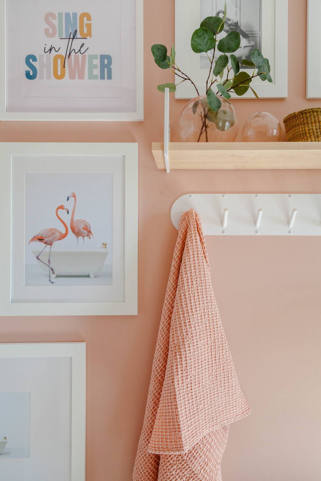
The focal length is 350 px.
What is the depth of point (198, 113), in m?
0.811
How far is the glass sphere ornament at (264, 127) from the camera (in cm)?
83.3
